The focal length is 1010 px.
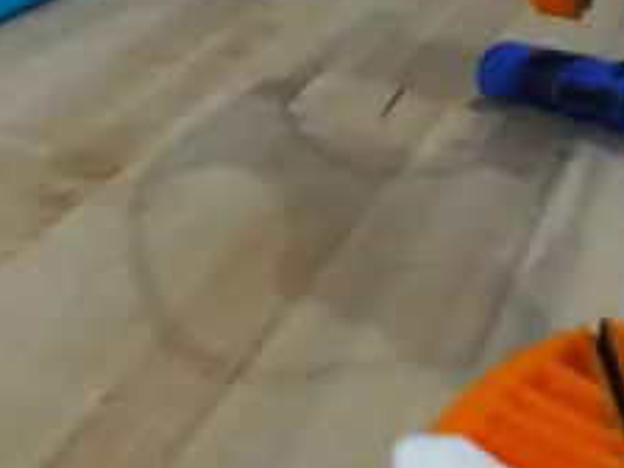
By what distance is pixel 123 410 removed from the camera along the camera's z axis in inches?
16.06

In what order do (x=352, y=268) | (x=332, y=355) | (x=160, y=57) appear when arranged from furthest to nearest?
(x=160, y=57) > (x=352, y=268) > (x=332, y=355)

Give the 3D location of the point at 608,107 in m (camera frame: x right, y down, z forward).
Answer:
(0.183, -0.077, 0.627)

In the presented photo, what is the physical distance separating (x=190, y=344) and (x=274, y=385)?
4.5 cm

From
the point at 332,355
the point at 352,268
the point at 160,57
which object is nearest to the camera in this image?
the point at 332,355

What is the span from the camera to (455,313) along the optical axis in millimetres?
474

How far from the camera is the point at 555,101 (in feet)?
2.107

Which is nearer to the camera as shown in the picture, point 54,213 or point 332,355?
point 332,355

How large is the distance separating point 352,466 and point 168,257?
16.2 cm

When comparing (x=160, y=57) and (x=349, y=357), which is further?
(x=160, y=57)

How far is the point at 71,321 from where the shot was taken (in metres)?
0.455

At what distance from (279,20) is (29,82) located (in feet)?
0.662

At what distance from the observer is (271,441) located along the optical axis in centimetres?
39.8

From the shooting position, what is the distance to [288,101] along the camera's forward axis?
652 mm

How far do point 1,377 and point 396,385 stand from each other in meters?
0.166

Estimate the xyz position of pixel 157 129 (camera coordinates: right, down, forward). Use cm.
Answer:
(-9.2, -6.1, 61.4)

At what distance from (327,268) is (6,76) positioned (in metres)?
0.282

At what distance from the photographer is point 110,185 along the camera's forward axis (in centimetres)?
55.5

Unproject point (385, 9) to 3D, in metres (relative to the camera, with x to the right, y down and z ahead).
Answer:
(0.057, -0.172, 0.798)

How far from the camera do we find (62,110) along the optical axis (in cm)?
62.7

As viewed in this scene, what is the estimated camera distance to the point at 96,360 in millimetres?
434

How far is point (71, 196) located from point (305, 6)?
31.7cm
